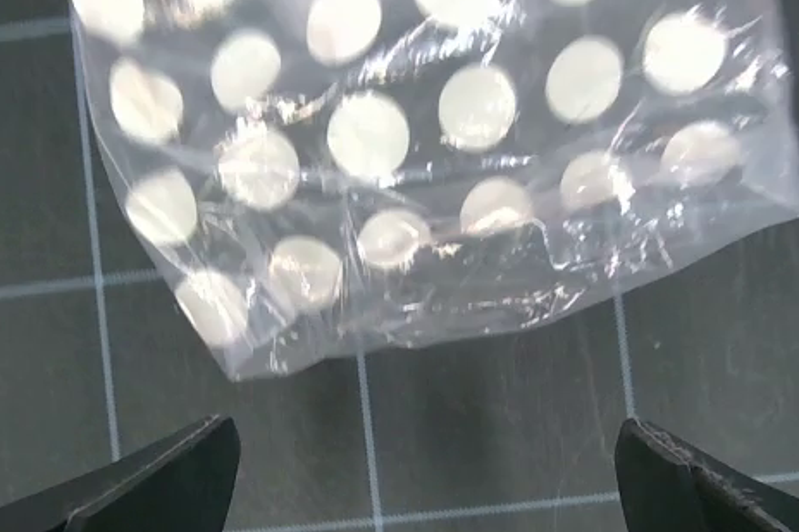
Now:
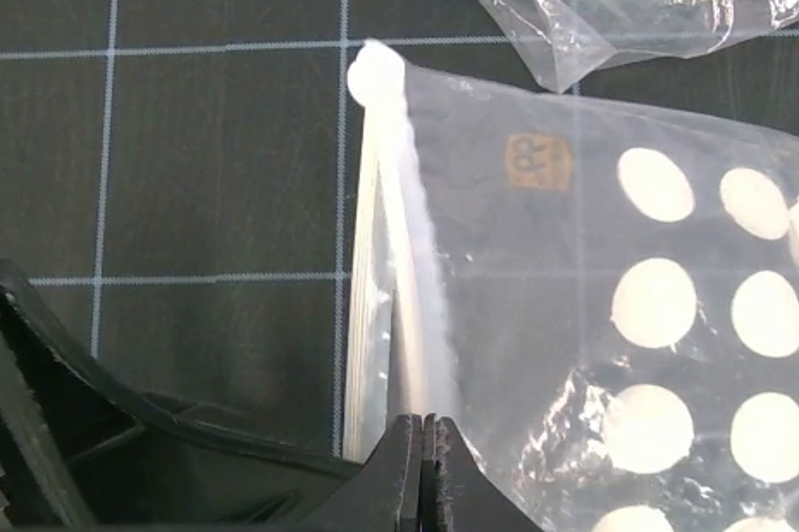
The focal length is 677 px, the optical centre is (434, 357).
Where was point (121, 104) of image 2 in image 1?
out of view
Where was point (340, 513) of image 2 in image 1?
on the gripper
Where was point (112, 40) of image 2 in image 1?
out of view
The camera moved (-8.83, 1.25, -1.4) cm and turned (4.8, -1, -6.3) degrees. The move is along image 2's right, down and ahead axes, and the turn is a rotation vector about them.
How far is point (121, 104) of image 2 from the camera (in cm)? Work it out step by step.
In image 1: out of view, so can't triangulate
Depth ≈ 30.6 cm
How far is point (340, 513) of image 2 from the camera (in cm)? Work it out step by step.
In image 1: it moves with the camera, so can't triangulate
Depth ≈ 9.0 cm
